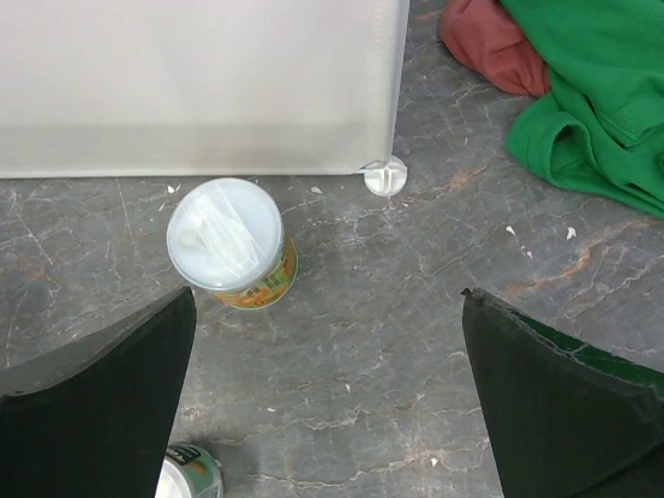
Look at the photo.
Query: Compute the depth of the spot at pixel (394, 376) in camera coordinates. In meters, please. Just the number.
Result: 0.348
Query: I'm wondering how far the red cloth at pixel (495, 40) is from the counter wall at pixel (177, 58). In meters, please. Just the number.
Result: 0.259
Query: Depth-wise, the red cloth at pixel (495, 40) or the counter wall at pixel (177, 58): which comes first?
Result: counter wall
Query: Between the spot at pixel (478, 221) and the spot at pixel (316, 71), which is nearer the lens?
Result: spot at pixel (316, 71)
Query: For my depth test, please say which of the spot at pixel (404, 274) and the spot at pixel (55, 28) is the farther object.
Result: spot at pixel (404, 274)
Query: What depth does the camera see the spot at pixel (54, 445) at (meters)? Just the number.
Result: 0.076
Query: How far back from the lens is the spot at pixel (144, 113) (meters)? Just the number.
Result: 0.306
Query: What is the true 3D distance from the spot at pixel (316, 71) to the spot at pixel (478, 221) (meters)? Just the number.
Result: 0.189
